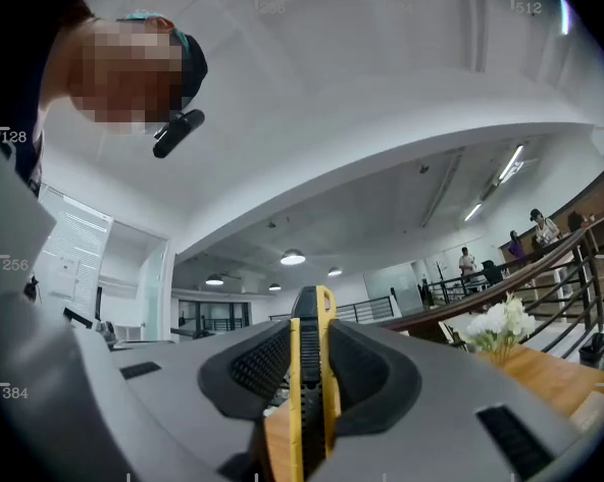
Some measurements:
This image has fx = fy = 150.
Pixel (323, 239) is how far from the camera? 5.37 m
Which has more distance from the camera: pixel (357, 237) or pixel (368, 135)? pixel (357, 237)
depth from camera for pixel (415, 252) 5.51 m
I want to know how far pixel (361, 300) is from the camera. 6.31 m
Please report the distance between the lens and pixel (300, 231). 4.69 m
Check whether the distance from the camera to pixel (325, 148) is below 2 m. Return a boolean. true
